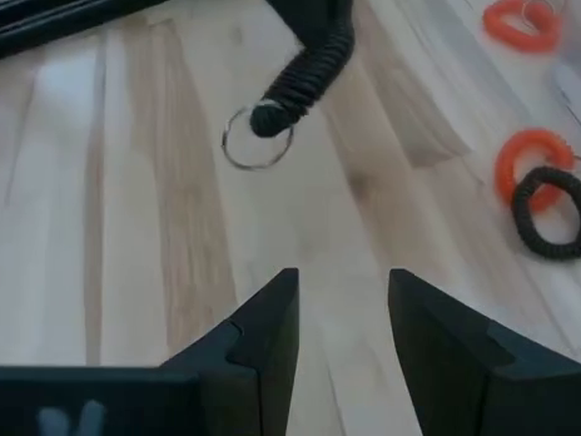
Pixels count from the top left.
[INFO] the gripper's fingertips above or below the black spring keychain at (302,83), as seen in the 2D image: below
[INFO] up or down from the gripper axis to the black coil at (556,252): down
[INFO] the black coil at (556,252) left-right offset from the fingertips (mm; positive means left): -125
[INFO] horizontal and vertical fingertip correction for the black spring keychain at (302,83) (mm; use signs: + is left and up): [+12, +48]
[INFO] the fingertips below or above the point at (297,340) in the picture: above
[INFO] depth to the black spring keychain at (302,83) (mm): 136
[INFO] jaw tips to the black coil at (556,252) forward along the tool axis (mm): 101
